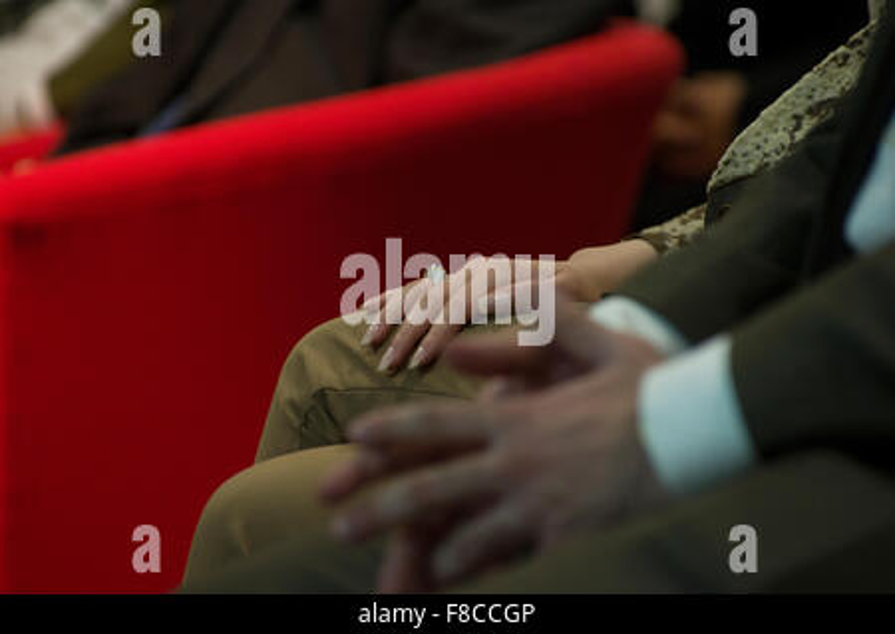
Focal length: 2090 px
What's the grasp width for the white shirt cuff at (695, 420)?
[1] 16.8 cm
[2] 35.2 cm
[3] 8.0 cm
3

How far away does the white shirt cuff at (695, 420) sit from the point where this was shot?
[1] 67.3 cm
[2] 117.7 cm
2

